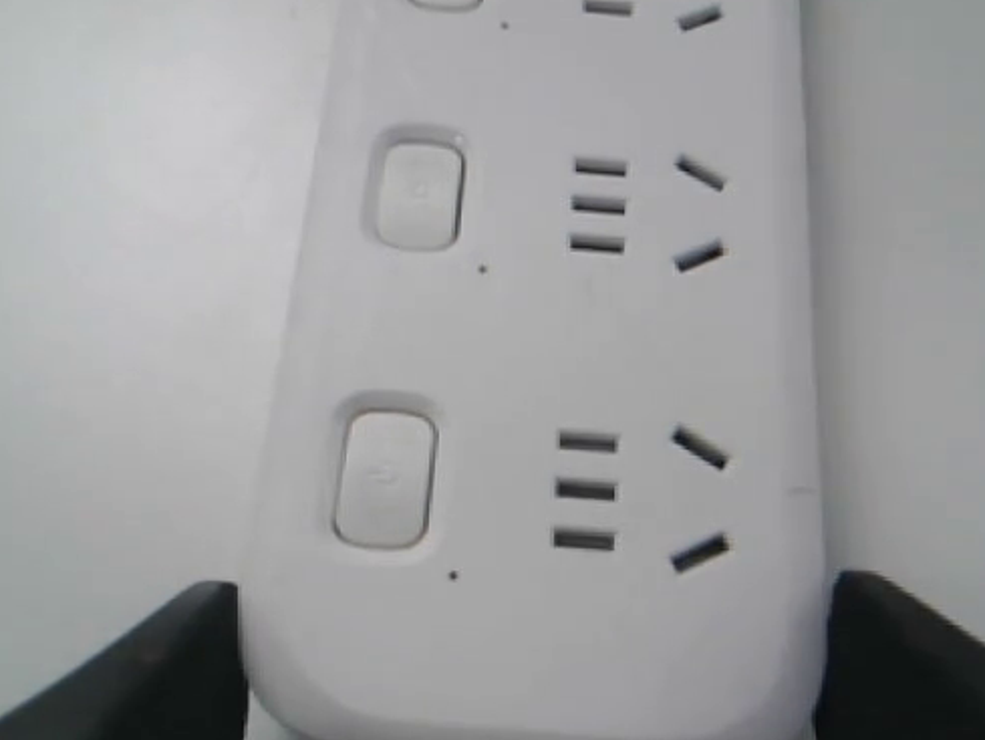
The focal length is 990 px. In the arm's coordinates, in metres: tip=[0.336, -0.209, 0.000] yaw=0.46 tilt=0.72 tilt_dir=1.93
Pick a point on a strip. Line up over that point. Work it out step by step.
Strip: at (550, 390)
Where the gripper would land: (537, 690)
Error right in the picture ≈ -0.001 m
Error up in the picture ≈ 0.030 m
Picture right, in the arm's axes = (cos(yaw), sin(yaw)) = (cos(0.46), sin(0.46)) = (0.896, 0.444)
Picture up, in the arm's axes = (-sin(yaw), cos(yaw)) = (-0.444, 0.896)
Move = error right × picture right + error up × picture up = -0.001 × (0.896, 0.444) + 0.030 × (-0.444, 0.896) = (-0.014, 0.026) m
New position = tip + move = (0.336, -0.209) + (-0.014, 0.026) = (0.322, -0.183) m
Distance to move = √((-0.014)² + 0.026²) = 0.030 m
Lined up before moving (within 0.02 m)? 0.030 ≥ 0.02, so no
